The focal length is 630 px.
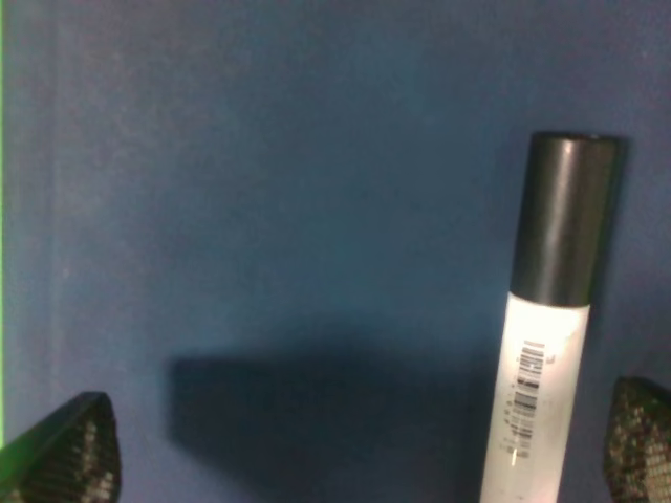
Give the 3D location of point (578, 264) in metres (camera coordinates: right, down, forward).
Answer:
(0.048, 0.002, 0.124)

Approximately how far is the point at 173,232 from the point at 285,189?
0.03m

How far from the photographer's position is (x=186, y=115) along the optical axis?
0.433 ft

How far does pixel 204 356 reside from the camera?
0.471 feet

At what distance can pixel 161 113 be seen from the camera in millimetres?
132

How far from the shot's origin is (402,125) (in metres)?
0.13

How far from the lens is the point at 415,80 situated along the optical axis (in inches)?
5.12

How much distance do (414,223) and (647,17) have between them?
0.06 metres

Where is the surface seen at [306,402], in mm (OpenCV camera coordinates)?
(-6, 34, 145)

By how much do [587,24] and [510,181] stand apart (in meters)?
0.03

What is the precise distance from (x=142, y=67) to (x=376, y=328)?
0.07 metres

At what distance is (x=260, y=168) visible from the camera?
134 mm

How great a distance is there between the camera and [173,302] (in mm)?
141

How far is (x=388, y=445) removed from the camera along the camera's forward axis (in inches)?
5.79

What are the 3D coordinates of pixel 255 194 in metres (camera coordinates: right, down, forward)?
(-0.017, -0.013, 0.135)

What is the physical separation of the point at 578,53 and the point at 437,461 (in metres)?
0.09

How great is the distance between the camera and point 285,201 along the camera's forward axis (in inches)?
5.33

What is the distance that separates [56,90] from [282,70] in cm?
4.7
